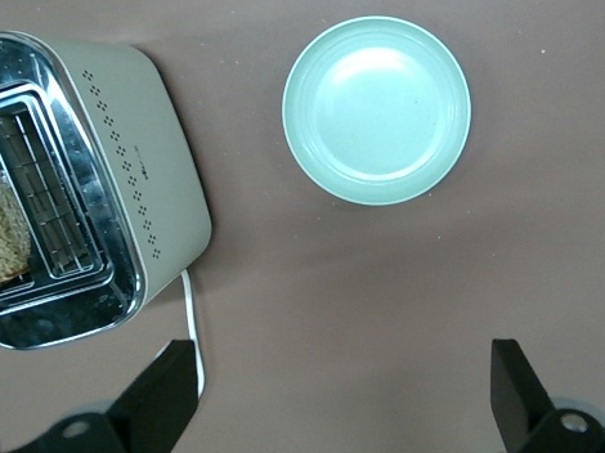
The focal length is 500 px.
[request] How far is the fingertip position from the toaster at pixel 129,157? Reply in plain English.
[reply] 33.4 centimeters away.
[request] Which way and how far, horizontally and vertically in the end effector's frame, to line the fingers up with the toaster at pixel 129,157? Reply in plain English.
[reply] The gripper should go 20.1 centimeters left and 4.2 centimeters up.
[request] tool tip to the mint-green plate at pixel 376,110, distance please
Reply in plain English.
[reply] I'd put it at 39.7 centimeters.
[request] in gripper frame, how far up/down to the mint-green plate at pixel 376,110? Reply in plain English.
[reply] Shift 8.4 centimeters up.
